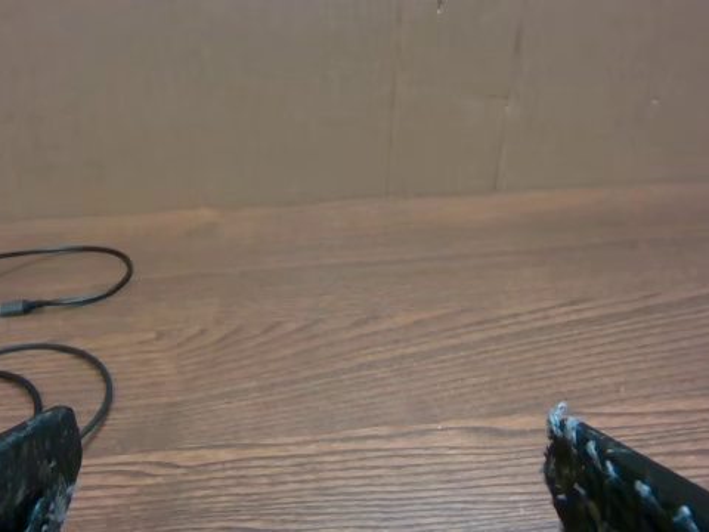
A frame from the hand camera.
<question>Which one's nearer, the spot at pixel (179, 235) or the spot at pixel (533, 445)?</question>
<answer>The nearer to the camera, of the spot at pixel (179, 235) and the spot at pixel (533, 445), is the spot at pixel (533, 445).</answer>
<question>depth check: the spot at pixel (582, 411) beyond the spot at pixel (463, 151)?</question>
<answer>Nope</answer>
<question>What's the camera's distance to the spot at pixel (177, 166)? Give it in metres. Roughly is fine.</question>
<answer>The spot at pixel (177, 166) appears at a camera distance of 0.56 meters.</answer>
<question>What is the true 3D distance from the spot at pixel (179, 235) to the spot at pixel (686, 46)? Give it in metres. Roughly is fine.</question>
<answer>From the spot at pixel (179, 235) to the spot at pixel (686, 46) it is 0.64 meters.</answer>
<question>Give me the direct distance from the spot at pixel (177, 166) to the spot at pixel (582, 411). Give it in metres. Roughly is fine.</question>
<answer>Going straight from the spot at pixel (177, 166) to the spot at pixel (582, 411) covers 0.48 meters.</answer>
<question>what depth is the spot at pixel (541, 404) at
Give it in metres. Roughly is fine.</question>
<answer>The spot at pixel (541, 404) is at a depth of 0.32 meters.</answer>
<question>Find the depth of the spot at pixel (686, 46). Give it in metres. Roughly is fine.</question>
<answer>The z-distance from the camera to the spot at pixel (686, 46) is 0.60 meters.</answer>
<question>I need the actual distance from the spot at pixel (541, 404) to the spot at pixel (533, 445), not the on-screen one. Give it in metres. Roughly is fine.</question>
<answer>Measured in 3D, the distance from the spot at pixel (541, 404) to the spot at pixel (533, 445) is 0.04 meters.</answer>
